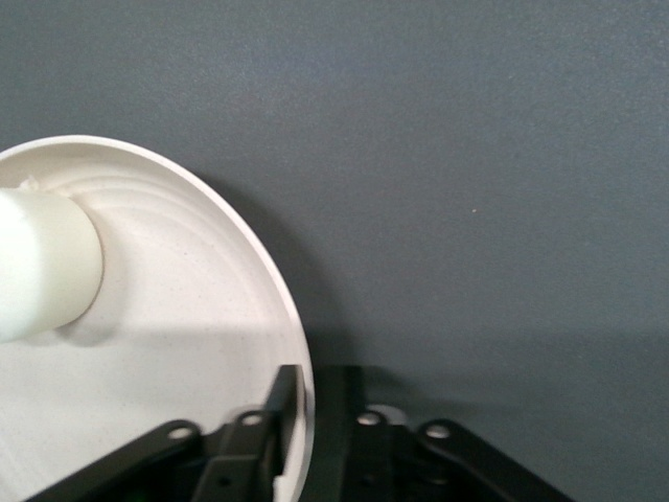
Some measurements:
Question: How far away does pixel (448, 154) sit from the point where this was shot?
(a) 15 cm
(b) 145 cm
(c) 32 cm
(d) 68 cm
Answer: (a)

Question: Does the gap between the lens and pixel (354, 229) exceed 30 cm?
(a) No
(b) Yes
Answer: (a)

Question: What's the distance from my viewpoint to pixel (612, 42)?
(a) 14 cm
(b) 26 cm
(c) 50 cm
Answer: (a)

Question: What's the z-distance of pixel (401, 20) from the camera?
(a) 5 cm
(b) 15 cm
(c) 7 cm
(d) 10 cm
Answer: (b)

